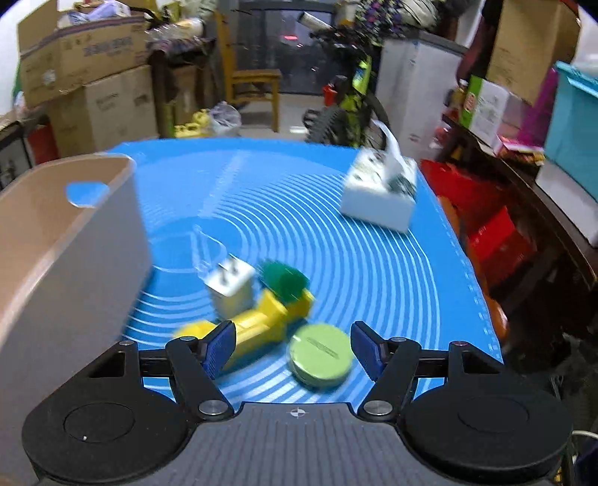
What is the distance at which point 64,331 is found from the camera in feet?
0.407

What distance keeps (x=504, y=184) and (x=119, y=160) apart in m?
1.057

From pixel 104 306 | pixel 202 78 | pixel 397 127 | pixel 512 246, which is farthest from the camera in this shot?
pixel 202 78

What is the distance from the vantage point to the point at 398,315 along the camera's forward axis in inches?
9.57

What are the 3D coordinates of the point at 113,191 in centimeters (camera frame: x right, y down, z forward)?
(-13.2, -5.1, 16.2)

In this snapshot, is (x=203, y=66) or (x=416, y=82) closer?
(x=416, y=82)

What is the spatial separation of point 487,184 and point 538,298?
1.448ft

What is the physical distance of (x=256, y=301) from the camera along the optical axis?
0.803 feet

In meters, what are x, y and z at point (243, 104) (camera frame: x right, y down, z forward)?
(-0.513, -1.481, 2.266)

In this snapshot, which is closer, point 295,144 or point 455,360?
point 455,360

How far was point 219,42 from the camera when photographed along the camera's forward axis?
1.306 m

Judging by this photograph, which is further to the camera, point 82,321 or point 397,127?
point 397,127

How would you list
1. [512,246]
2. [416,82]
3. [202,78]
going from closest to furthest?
[512,246] < [416,82] < [202,78]

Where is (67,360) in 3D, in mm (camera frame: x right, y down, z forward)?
(-149, 63, 125)

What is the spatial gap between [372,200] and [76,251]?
0.971ft

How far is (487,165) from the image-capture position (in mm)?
852

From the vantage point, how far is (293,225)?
0.326 metres

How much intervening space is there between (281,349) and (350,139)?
0.727 m

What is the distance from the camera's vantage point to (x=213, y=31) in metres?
1.224

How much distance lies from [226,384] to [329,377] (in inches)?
2.99

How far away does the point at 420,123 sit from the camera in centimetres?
114.0

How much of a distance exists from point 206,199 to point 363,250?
216 mm

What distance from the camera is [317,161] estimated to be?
45.8cm
